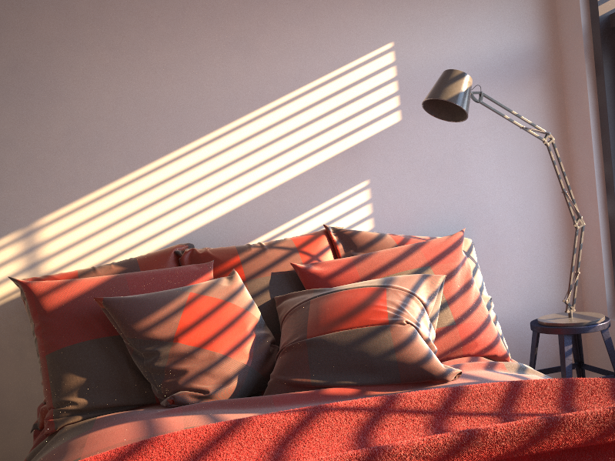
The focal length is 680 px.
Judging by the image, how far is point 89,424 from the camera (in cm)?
211

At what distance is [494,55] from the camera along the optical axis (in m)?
3.44

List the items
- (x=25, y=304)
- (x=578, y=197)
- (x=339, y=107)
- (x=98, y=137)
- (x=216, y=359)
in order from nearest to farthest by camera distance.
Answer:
(x=216, y=359) → (x=25, y=304) → (x=98, y=137) → (x=339, y=107) → (x=578, y=197)

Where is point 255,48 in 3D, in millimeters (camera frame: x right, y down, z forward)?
(-240, -840, 3185)

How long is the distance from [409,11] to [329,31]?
1.35 ft

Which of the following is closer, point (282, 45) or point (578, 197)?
point (282, 45)

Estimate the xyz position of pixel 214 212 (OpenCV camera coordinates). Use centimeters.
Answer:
(-43, -8, 314)

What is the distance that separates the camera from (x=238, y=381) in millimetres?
2234

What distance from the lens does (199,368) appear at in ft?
7.24

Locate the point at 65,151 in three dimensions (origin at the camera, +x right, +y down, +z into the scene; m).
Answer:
(-1.07, -0.35, 3.00)

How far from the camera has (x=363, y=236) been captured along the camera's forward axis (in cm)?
302

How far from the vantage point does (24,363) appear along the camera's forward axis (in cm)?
296

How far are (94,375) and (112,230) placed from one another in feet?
3.00

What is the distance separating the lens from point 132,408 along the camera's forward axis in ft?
7.52

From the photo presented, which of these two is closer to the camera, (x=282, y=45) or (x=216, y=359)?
(x=216, y=359)

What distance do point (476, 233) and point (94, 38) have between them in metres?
2.02

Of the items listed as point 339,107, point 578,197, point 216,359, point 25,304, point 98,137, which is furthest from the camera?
point 578,197

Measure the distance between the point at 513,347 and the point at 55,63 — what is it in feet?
8.42

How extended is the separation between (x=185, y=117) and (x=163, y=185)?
0.32 metres

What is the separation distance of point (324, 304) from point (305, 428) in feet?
2.88

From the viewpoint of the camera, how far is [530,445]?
4.18 ft

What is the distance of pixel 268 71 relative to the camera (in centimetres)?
320

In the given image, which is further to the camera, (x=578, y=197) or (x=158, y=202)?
(x=578, y=197)
